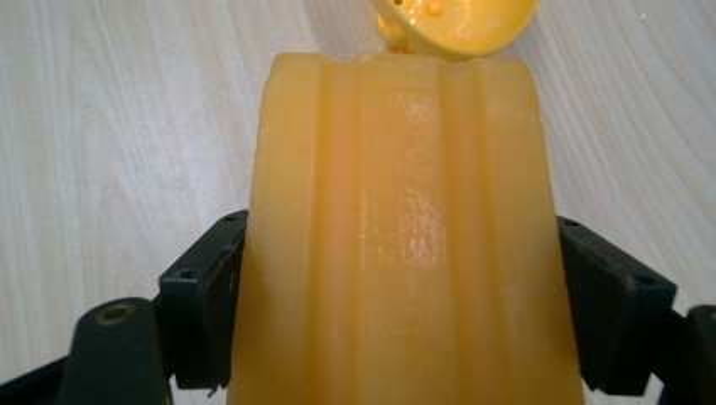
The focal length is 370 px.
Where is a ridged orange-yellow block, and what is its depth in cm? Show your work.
Pixel: (404, 306)
Endpoints: (249, 229), (556, 229)
Span in pixels = 556 − 249 = 307 px
Actual span ≈ 6.5 cm
Depth = focal length × actual span / span in pixels = 370 × 6.5 / 307 = 7.8 cm
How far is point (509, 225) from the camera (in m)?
0.077
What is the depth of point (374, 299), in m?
0.072
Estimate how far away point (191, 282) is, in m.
0.061
